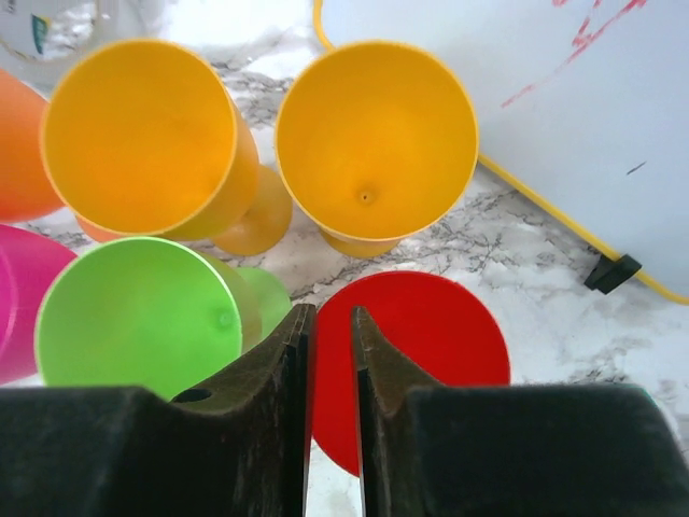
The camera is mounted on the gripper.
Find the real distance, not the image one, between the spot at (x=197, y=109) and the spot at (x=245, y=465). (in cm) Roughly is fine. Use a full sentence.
The direct distance between the spot at (x=197, y=109) and the spot at (x=245, y=465) works out to 19 centimeters.
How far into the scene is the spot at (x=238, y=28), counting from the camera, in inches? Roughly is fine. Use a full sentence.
From the viewpoint of this photo, the spot at (x=238, y=28) is 14 inches away.
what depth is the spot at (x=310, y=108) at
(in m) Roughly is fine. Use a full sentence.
The camera is separated from the spot at (x=310, y=108) by 0.19 meters.
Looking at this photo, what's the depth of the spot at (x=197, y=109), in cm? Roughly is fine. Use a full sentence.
In camera coordinates, the spot at (x=197, y=109) has a depth of 21 centimeters.
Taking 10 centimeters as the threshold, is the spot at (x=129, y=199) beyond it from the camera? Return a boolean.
true
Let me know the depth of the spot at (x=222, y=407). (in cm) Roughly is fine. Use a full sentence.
The depth of the spot at (x=222, y=407) is 6 centimeters.
